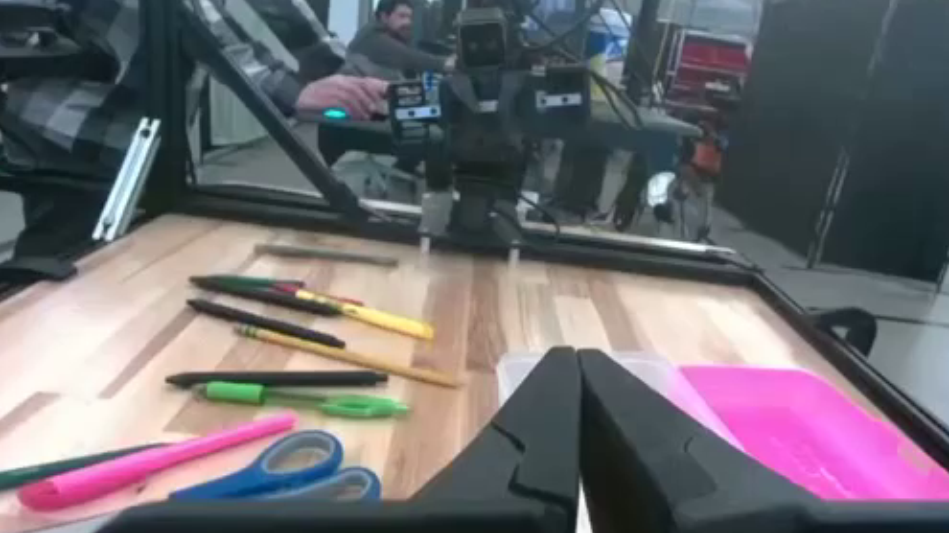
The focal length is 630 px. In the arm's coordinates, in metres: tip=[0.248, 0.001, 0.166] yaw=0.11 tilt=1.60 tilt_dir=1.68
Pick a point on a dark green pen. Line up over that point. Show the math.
Dark green pen: at (4, 480)
Spot straight below the gripper: below the image
Gap right in the image ≈ -0.231 m
Gap up in the image ≈ 0.158 m
Image right, in the arm's axes = (cos(yaw), sin(yaw)) = (cos(0.11), sin(0.11)) = (0.994, 0.110)
Image up, in the arm's axes = (-sin(yaw), cos(yaw)) = (-0.110, 0.994)
Move = gap right · image right + gap up · image up = -0.231 · (0.994, 0.110) + 0.158 · (-0.110, 0.994) = (-0.247, 0.132) m
Target = tip + move = (0.248, 0.001) + (-0.247, 0.132) = (0.001, 0.133) m
Length of the move = √((-0.247)² + 0.132²) = 0.280 m
Lined up to begin with (within 0.02 m)? 0.280 ≥ 0.02, so no
